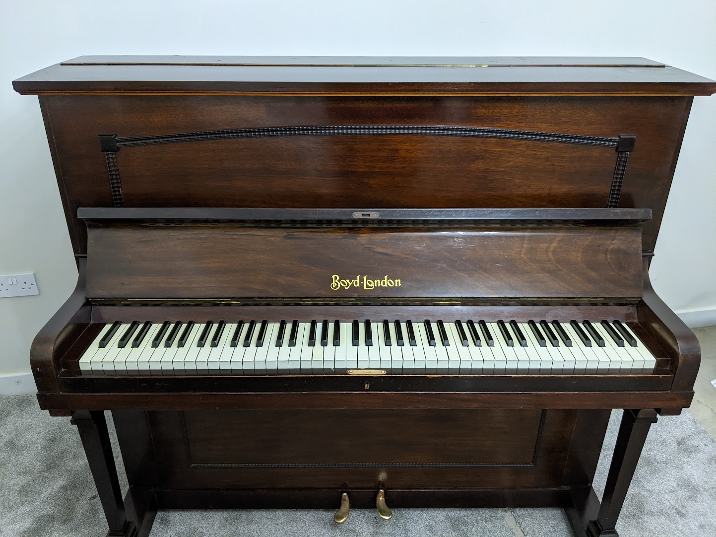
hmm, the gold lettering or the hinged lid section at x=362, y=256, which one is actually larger The hinged lid section, I'd say.
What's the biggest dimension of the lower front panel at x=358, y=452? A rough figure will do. Roughly 1.3 meters.
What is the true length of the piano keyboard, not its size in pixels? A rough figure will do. It's about 1.2 meters long.
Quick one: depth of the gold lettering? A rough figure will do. Around 1.6 meters.
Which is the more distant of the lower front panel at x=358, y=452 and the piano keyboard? The lower front panel is the farther one.
